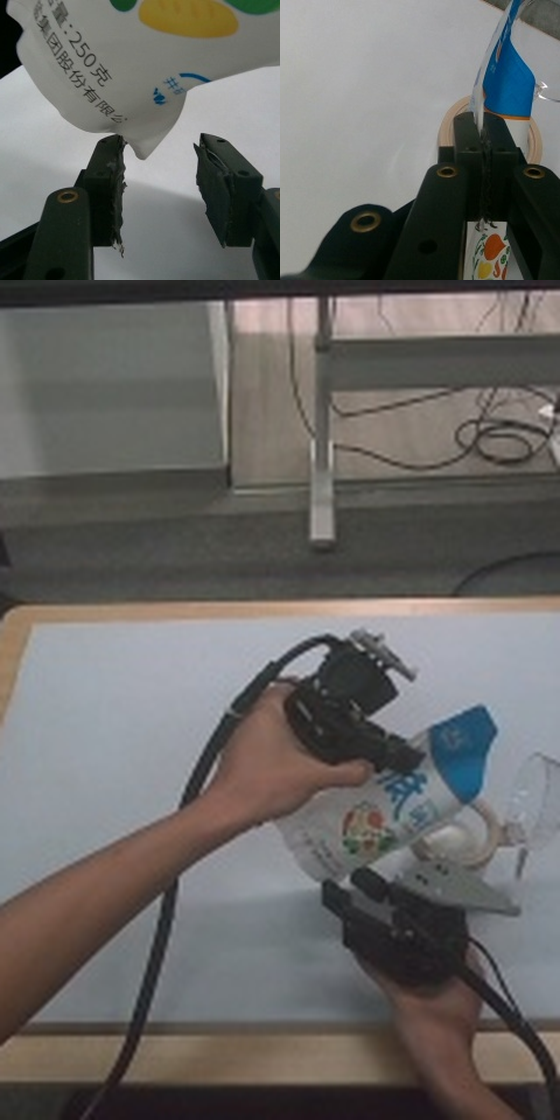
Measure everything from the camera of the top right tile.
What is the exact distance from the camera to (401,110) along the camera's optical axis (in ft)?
0.96

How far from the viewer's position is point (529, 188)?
67 millimetres

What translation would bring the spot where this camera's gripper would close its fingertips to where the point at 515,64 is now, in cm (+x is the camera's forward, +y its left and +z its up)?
(1.4, -2.1, 4.0)

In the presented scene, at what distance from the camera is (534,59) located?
176mm

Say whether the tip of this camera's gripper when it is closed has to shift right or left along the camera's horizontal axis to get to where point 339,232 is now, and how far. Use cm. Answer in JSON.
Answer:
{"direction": "left", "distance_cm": 4.5}

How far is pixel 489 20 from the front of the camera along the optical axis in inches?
13.60

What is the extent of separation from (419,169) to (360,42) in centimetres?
17.4

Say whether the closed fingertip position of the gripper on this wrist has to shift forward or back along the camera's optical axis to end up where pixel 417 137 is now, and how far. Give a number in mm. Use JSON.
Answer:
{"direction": "forward", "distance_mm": 173}

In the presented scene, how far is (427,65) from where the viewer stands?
0.31 m

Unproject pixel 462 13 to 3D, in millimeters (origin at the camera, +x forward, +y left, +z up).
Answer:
(347, -60, 177)

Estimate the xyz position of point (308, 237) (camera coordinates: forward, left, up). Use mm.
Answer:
(245, 98, -88)

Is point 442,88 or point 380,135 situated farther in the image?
point 442,88

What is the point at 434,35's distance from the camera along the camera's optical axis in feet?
1.09

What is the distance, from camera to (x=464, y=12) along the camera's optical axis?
348 millimetres

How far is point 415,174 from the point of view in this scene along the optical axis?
268 millimetres

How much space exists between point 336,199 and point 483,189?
0.20 meters

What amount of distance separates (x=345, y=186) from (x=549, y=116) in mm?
248

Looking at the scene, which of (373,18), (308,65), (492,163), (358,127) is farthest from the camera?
(373,18)

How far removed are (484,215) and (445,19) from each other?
31.6 centimetres

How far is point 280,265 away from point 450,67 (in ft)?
0.87

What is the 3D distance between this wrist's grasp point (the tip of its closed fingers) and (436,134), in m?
0.18

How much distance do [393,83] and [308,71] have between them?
93mm

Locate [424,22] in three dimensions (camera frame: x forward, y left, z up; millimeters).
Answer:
(337, -6, 155)

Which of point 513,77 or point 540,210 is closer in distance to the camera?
point 540,210

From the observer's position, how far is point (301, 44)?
1.038 ft

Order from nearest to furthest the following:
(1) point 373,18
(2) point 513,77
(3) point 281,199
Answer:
(2) point 513,77 < (3) point 281,199 < (1) point 373,18

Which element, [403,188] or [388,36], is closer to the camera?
[403,188]
